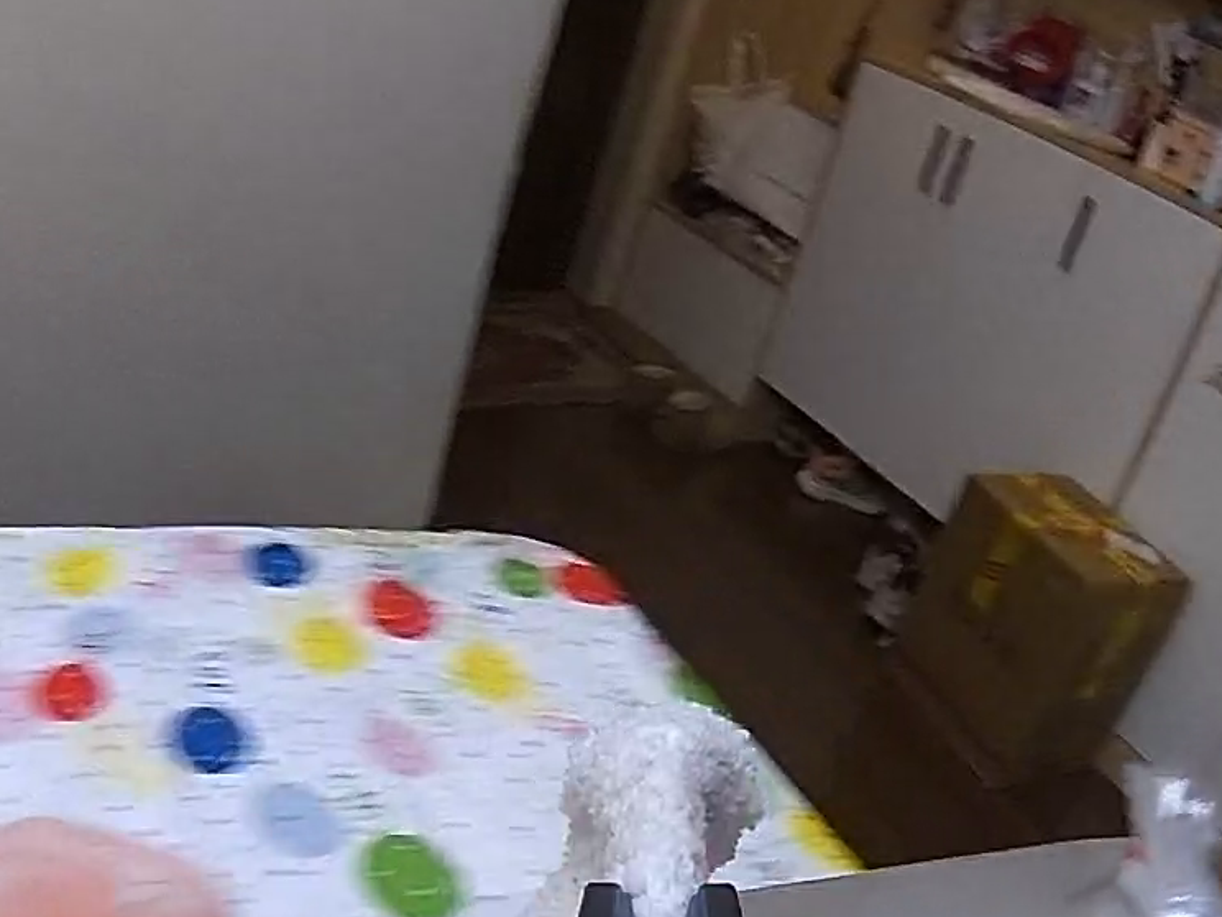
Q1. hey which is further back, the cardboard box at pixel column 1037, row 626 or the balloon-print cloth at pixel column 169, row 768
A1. Comparing the balloon-print cloth at pixel column 169, row 768 and the cardboard box at pixel column 1037, row 626, the more distant object is the cardboard box.

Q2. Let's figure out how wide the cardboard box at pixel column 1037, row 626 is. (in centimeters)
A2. The breadth of the cardboard box at pixel column 1037, row 626 is about 41 centimeters.

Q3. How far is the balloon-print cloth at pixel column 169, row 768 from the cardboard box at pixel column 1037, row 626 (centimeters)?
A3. The segment joining the balloon-print cloth at pixel column 169, row 768 and the cardboard box at pixel column 1037, row 626 has a length of 162 centimeters.

